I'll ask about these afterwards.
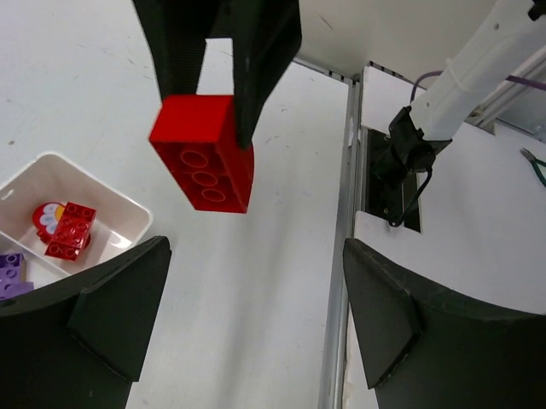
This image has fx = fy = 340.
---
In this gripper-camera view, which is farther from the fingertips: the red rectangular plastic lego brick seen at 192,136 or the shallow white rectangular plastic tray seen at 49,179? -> shallow white rectangular plastic tray
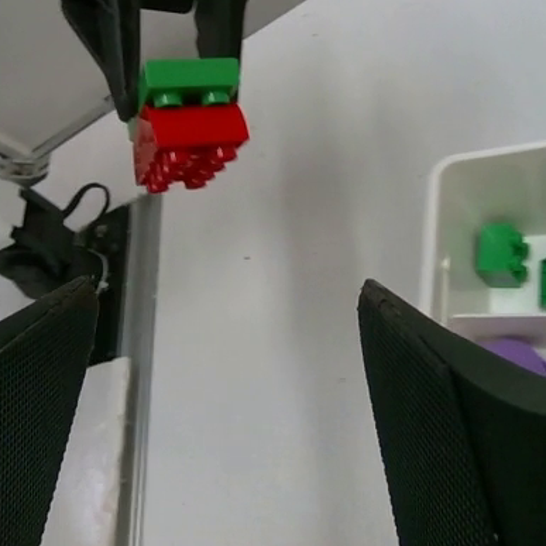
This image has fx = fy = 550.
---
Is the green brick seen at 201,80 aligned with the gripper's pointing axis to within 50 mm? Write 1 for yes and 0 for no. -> 1
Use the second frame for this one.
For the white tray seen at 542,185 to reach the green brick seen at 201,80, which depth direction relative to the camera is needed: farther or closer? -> closer
